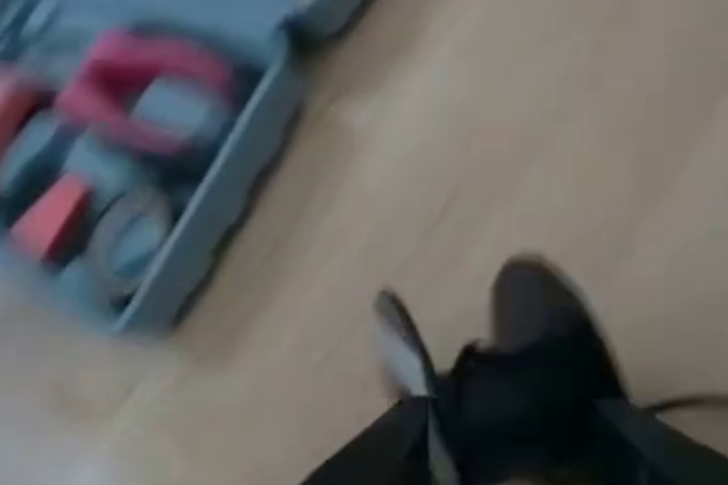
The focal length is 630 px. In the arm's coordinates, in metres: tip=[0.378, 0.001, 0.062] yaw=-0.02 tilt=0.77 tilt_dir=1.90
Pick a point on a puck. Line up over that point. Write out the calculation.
Puck: at (549, 343)
Going straight down, the gripper lands at: (532, 445)
Offset right in the picture ≈ 0.005 m
Offset up in the picture ≈ 0.021 m
Picture right, in the arm's axes = (cos(yaw), sin(yaw)) = (cos(-0.02), sin(-0.02)) = (1.000, -0.020)
Picture up, in the arm's axes = (-sin(yaw), cos(yaw)) = (0.020, 1.000)
Move = offset right × picture right + offset up × picture up = 0.005 × (1.000, -0.020) + 0.021 × (0.020, 1.000) = (0.005, 0.021) m
Goal = tip + move = (0.378, 0.001) + (0.005, 0.021) = (0.383, 0.022) m
Length of the move = √(0.005² + 0.021²) = 0.022 m
Lined up before the move (within 0.02 m)? 0.022 ≥ 0.02, so no
